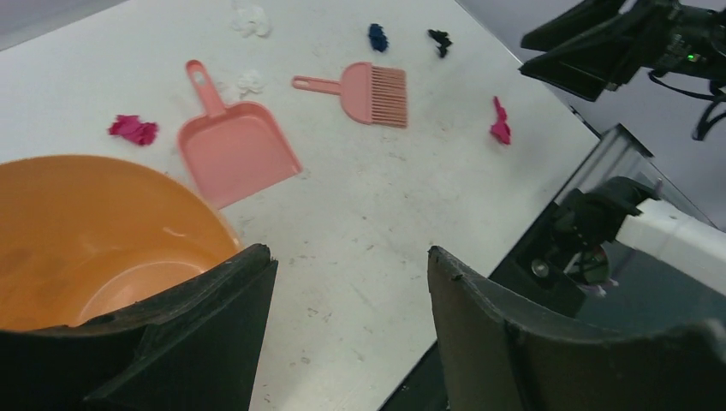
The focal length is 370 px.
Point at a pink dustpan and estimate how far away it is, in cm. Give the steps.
Pixel: (241, 158)
Opposite edges: (188, 62), (257, 191)
Size in the image = sqrt((257 - 188)**2 + (191 - 62)**2) = 146 px
Actual size ~ 20.4 cm
Distance from the camera = focal length * actual size / size in the image = 370 * 20.4 / 146 = 51.7 cm
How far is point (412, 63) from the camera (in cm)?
67.1
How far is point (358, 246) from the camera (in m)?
0.535
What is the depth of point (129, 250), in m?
0.420
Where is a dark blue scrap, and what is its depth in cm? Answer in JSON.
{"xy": [379, 42], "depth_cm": 65.1}
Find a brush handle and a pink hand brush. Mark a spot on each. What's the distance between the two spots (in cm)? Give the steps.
Brush handle: at (303, 83), depth ~ 60.4 cm
Pink hand brush: at (369, 87), depth ~ 62.7 cm
Difference in the image plane ~ 10.8 cm
Depth difference = 62.7 - 60.4 = 2.3 cm
Distance = sqrt(difference in the image plane**2 + depth difference**2) = sqrt(10.8**2 + 2.3**2) = 11.0 cm
